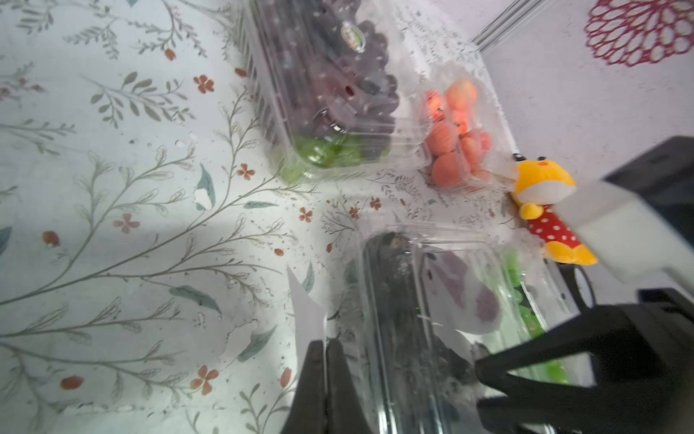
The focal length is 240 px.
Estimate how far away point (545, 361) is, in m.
0.133
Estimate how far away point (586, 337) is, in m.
0.126
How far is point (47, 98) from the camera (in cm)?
14.6
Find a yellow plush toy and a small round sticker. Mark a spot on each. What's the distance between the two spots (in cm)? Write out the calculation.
Yellow plush toy: at (545, 184), depth ≈ 41.9 cm
Small round sticker: at (352, 35), depth ≈ 18.2 cm
Gap in the image plane ≈ 36.5 cm
Depth gap = 41.9 - 18.2 = 23.7 cm
Distance = √(gap in the image plane² + depth gap²) = √(36.5² + 23.7²) = 43.5 cm
